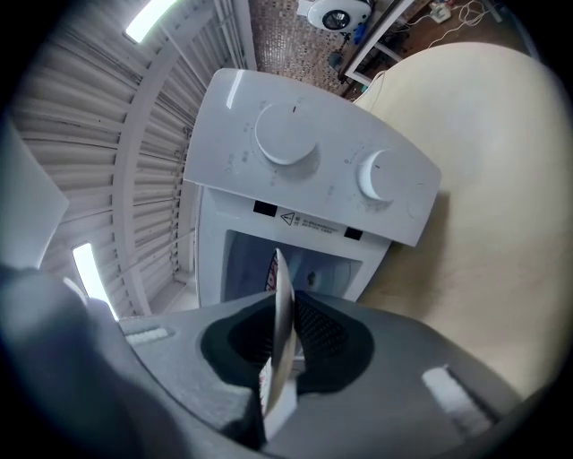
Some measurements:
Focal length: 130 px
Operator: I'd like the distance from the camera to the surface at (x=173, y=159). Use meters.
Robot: 1.83m
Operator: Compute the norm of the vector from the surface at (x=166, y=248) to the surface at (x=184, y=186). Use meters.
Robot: 1.38m
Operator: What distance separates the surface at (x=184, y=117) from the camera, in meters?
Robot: 1.64m
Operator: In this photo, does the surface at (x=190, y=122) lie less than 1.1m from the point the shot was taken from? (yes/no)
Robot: no
